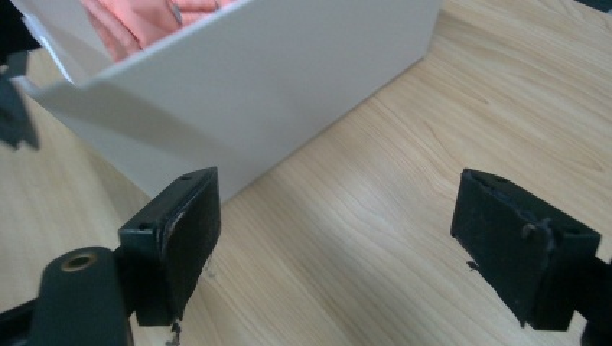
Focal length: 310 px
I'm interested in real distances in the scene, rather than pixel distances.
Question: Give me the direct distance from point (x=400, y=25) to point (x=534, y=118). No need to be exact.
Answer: Around 15 cm.

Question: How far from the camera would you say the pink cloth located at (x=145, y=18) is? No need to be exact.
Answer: That's 16 cm.

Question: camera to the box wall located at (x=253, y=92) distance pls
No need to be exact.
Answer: Maybe 19 cm.

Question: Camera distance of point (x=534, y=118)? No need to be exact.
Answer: The depth is 27 cm.

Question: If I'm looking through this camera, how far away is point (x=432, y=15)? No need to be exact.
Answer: Roughly 27 cm.

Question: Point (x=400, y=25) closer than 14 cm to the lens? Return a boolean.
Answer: false

